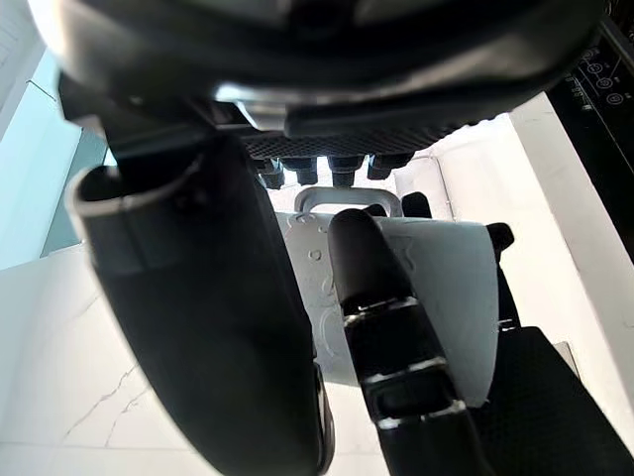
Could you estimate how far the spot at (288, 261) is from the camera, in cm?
7.2 centimeters

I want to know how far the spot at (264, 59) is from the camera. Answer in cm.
4.4 centimeters

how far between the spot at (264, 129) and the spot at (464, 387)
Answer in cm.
10.4 centimeters

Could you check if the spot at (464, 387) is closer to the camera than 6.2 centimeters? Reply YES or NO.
NO

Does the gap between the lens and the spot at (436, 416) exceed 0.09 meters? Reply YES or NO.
NO

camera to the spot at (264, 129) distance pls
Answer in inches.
2.6 inches

